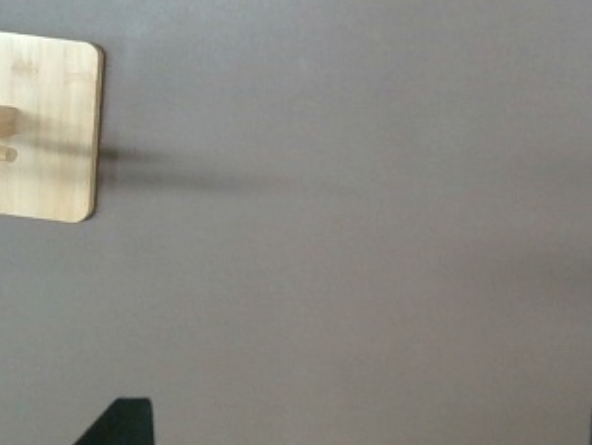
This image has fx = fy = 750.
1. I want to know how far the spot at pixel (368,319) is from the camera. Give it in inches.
27.4
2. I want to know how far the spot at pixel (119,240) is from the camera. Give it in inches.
28.0
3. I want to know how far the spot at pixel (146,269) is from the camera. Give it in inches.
28.1
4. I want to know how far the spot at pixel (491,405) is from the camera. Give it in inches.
27.4
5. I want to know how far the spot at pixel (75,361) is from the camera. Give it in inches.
29.2
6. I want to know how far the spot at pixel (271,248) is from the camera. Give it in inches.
27.3
